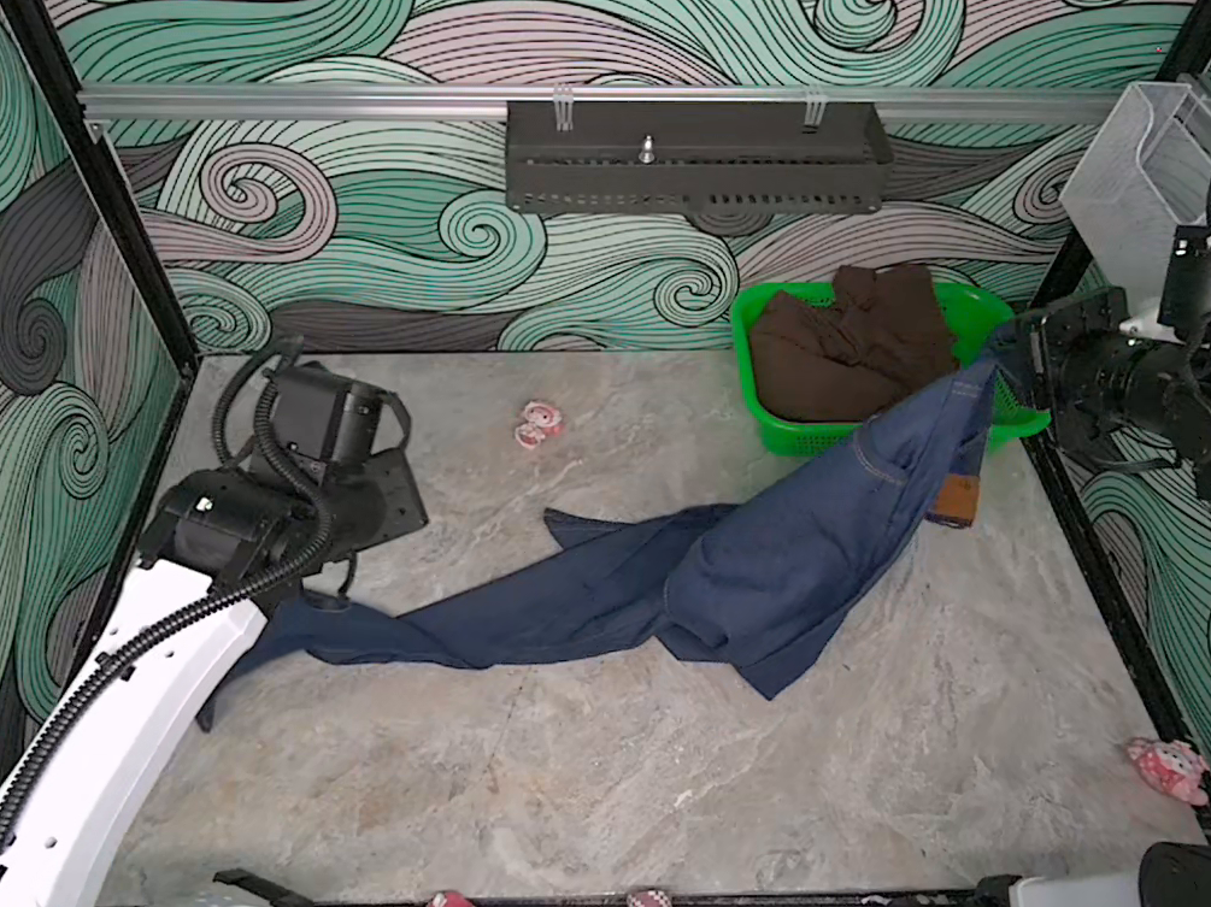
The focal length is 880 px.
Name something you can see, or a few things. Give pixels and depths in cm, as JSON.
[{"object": "small pink white toy", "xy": [538, 419], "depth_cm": 113.3}, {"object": "horizontal aluminium back rail", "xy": [864, 99], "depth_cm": 97.9}, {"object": "brown folded trousers", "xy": [797, 331], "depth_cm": 115.9}]
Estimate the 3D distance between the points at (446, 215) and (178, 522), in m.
0.725
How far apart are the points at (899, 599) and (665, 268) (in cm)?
52.0
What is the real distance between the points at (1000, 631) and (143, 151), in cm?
113.6
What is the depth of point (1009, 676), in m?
0.941
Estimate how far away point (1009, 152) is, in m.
1.053
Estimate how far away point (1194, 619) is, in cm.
95.6
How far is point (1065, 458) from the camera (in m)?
1.196
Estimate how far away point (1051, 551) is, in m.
1.046
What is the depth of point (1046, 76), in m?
0.985
